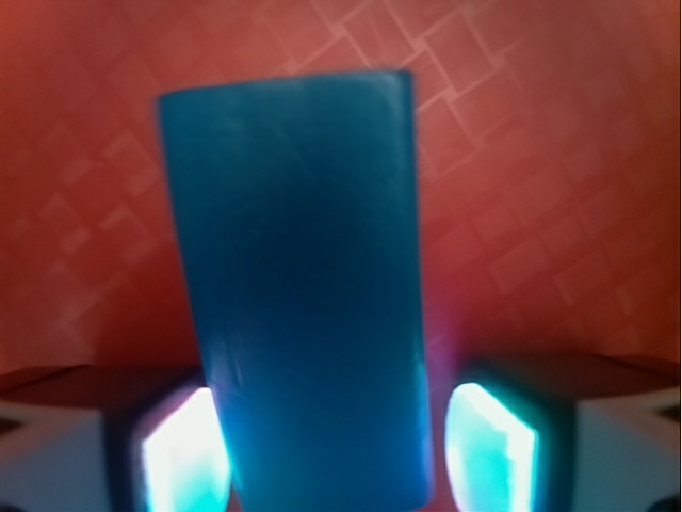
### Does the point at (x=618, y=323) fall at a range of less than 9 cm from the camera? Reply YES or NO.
YES

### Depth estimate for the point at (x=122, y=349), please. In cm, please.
6.9

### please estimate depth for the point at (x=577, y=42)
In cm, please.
5.4

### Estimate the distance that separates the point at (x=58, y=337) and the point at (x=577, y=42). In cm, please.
11.2

